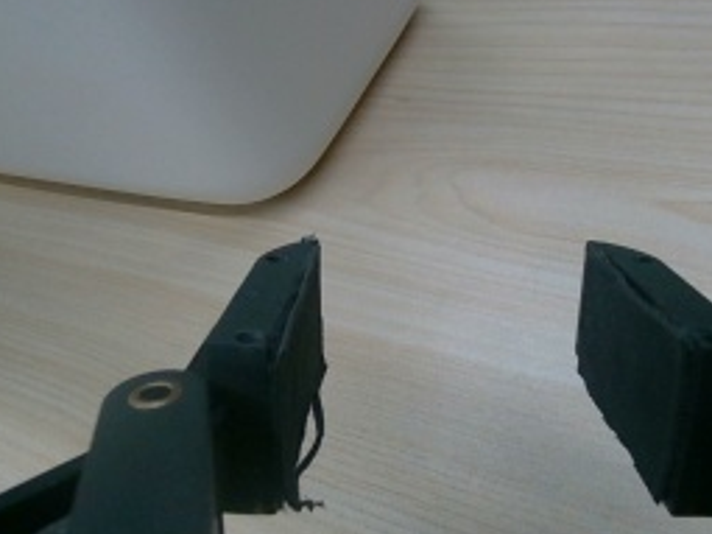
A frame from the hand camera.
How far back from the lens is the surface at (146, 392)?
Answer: Around 69mm.
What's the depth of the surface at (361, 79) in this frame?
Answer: Around 239mm.
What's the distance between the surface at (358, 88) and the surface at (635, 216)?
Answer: Around 117mm.
